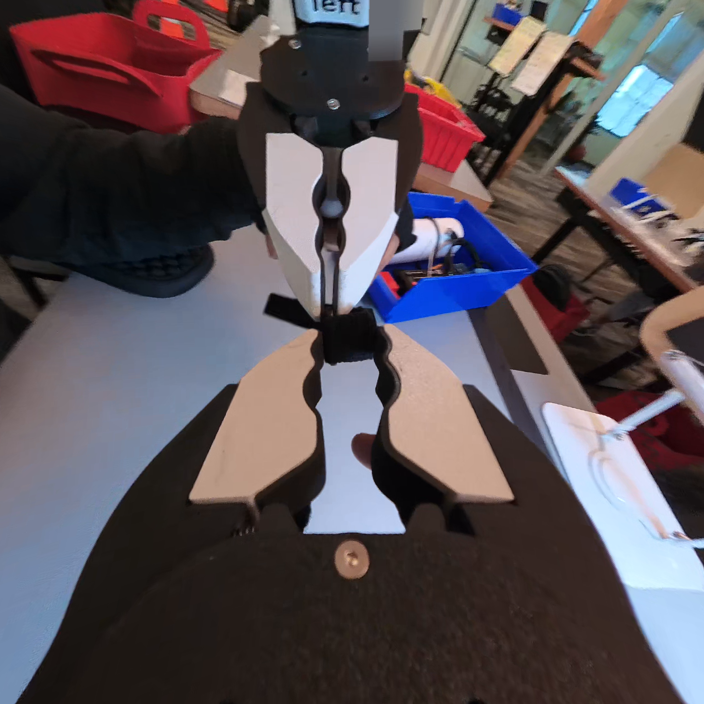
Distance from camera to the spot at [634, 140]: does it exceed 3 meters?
yes
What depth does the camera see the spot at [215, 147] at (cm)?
24.7 centimeters
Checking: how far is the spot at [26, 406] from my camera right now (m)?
0.241 meters
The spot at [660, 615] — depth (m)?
0.318 meters
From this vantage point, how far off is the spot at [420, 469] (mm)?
68 millimeters
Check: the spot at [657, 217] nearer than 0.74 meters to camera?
no
